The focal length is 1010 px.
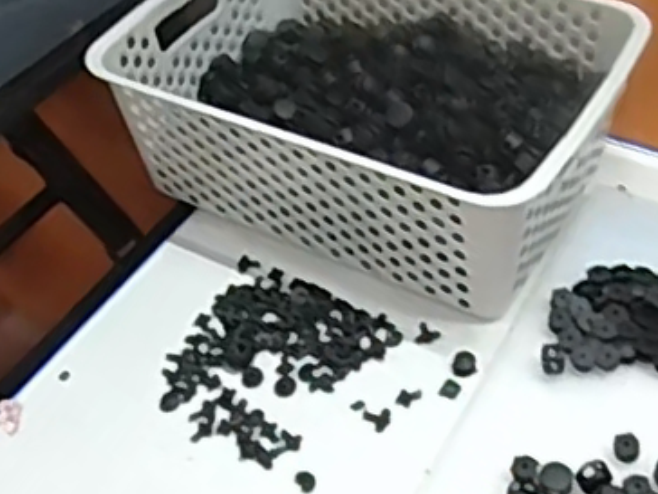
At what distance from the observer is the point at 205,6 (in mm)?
720

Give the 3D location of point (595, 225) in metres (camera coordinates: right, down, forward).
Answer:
(0.166, -0.013, 0.623)

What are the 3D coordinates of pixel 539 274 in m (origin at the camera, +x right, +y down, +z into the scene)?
(0.130, 0.017, 0.619)

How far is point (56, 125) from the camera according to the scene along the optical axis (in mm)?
728

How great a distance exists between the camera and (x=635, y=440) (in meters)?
0.51

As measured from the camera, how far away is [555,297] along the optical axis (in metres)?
0.58

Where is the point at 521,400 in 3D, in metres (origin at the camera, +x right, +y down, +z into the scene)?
(0.106, 0.084, 0.555)

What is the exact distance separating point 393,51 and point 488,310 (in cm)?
19.3

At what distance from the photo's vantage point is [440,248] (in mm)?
570

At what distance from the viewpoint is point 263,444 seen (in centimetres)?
55.9

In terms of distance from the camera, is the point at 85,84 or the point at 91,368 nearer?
the point at 91,368

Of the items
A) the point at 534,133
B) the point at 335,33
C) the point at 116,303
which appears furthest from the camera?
the point at 335,33

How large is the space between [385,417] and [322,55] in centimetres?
28.2

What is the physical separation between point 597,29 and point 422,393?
262 mm

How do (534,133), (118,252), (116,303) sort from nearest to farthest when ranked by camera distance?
1. (534,133)
2. (116,303)
3. (118,252)

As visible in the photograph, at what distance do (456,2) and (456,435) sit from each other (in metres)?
0.31

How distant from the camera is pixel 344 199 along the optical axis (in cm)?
59.3

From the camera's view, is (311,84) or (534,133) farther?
(311,84)

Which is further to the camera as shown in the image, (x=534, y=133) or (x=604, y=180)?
(x=604, y=180)

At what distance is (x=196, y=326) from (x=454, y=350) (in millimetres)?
158

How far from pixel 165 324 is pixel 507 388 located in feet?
0.69

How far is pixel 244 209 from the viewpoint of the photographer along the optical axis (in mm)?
661

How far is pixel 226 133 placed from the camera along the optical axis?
1.991 feet
